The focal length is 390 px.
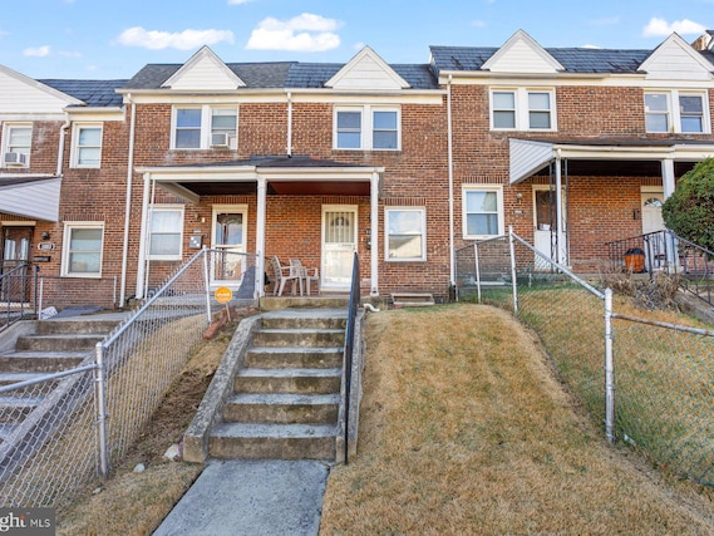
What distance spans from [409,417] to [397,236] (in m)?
6.91

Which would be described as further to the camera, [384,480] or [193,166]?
[193,166]

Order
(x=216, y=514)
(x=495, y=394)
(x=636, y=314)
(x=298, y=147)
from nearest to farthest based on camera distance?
(x=216, y=514)
(x=495, y=394)
(x=636, y=314)
(x=298, y=147)

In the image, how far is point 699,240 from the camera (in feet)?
21.8

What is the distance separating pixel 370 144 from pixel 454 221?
309 cm

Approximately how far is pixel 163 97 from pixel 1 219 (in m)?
5.43

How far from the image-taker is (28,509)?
2948 mm

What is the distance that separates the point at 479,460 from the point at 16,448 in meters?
4.33

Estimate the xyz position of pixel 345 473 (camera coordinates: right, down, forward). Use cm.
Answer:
(-9, 171, 327)

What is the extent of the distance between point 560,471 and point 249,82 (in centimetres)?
1170

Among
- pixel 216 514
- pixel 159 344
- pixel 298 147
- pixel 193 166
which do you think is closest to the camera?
pixel 216 514

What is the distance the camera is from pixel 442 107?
1067cm

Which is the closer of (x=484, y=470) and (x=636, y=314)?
(x=484, y=470)

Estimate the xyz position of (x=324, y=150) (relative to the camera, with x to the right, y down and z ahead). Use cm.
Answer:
(-87, -319, 1067)

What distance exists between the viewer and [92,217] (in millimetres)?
10767

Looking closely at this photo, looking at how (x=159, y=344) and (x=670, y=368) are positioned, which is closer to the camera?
(x=670, y=368)

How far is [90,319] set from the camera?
22.1 feet

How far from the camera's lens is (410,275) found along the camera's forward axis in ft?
33.5

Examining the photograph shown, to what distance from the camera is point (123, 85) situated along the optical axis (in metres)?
12.1

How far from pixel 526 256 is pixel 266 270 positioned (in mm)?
6495

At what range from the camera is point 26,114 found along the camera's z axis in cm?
1131

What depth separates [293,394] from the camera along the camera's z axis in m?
4.41

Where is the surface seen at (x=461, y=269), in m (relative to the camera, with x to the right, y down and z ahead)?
(2.59, 0.03, 9.66)
